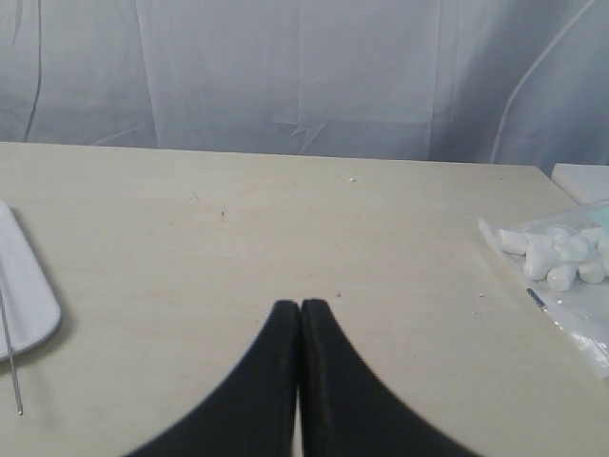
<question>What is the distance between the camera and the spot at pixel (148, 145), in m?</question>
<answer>Looks like 0.829 m.</answer>
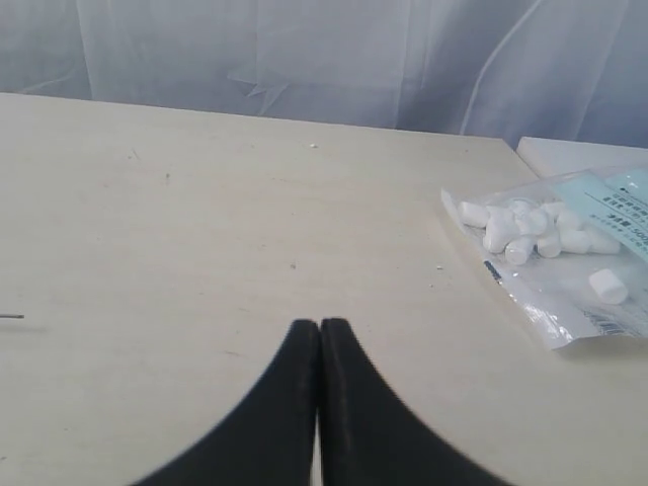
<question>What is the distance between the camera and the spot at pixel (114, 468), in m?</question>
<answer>Looks like 0.263 m.</answer>
